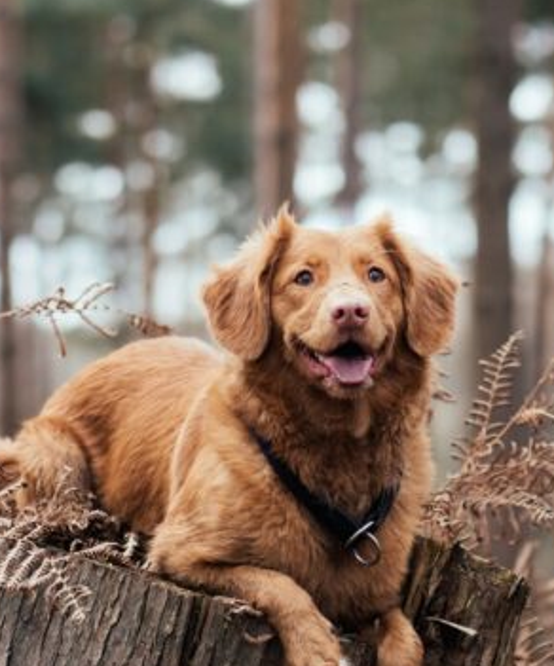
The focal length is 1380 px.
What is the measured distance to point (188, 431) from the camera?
15.0 ft

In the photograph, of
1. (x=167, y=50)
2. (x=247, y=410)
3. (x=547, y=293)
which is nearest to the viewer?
(x=247, y=410)

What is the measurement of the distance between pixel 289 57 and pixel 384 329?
8863mm

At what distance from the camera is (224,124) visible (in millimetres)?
31411

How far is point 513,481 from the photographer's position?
4668 mm

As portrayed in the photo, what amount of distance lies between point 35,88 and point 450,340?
2634 centimetres

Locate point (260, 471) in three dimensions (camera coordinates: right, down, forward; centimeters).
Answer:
(-5, 42, 416)

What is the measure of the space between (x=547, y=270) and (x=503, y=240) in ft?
46.7

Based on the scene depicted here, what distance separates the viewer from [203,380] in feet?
16.7

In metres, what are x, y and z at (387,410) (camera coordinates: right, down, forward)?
(0.34, 0.24, 4.23)

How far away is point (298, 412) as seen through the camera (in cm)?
420

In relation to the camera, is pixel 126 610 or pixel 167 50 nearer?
pixel 126 610

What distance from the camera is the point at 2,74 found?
17.1 metres

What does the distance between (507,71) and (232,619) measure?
323 inches

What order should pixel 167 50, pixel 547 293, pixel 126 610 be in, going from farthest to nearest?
pixel 167 50 → pixel 547 293 → pixel 126 610

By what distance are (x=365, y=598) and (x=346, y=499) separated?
30 cm

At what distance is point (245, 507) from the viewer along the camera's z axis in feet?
13.5

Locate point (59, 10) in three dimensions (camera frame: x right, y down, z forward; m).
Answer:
(-4.17, -6.19, 27.19)

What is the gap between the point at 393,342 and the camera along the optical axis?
4.24 metres

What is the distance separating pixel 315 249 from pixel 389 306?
30 cm

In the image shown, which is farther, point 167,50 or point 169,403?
point 167,50

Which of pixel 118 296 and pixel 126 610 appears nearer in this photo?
pixel 126 610

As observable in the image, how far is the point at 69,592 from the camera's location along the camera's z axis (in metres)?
3.50
